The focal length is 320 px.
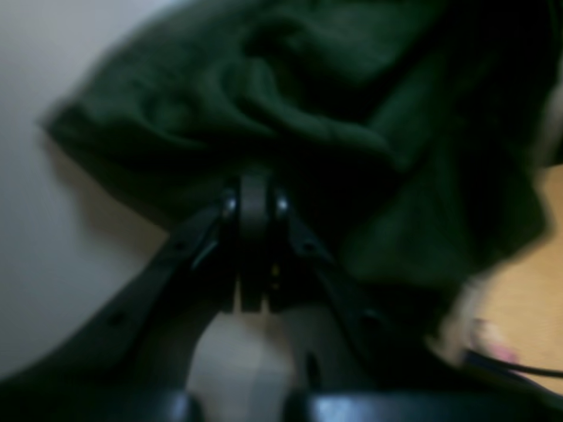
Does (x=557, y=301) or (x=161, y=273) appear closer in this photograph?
(x=161, y=273)

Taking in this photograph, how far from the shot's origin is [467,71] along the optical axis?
195 millimetres

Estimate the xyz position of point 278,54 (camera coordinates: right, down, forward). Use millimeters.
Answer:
(-2, -84, 172)

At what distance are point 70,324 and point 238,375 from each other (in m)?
0.09

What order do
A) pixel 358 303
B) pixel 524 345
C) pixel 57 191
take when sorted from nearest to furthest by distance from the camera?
pixel 358 303, pixel 57 191, pixel 524 345

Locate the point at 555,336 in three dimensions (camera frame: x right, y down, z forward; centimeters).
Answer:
(93.5, 43.1, 116.6)

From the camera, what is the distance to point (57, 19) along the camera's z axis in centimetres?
16.6

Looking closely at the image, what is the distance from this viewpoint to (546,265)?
1.18m

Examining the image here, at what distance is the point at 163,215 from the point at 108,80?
0.07 m

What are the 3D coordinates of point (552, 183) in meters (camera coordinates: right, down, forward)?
(0.960, -0.099, 1.223)

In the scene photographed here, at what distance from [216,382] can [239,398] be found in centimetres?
1.5

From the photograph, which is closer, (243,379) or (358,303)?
(358,303)

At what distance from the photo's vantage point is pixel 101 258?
0.506ft

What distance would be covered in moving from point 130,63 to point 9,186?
0.09 meters

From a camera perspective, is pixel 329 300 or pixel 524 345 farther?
pixel 524 345

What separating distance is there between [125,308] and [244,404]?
13.3 centimetres

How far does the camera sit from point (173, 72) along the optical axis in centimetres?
15.8

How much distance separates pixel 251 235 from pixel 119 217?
0.10 metres

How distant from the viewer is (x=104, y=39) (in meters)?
0.17

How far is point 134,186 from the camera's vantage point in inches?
5.80

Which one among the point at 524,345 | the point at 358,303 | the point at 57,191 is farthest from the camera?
the point at 524,345

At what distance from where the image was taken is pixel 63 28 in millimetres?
166

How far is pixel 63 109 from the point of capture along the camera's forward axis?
15.4cm
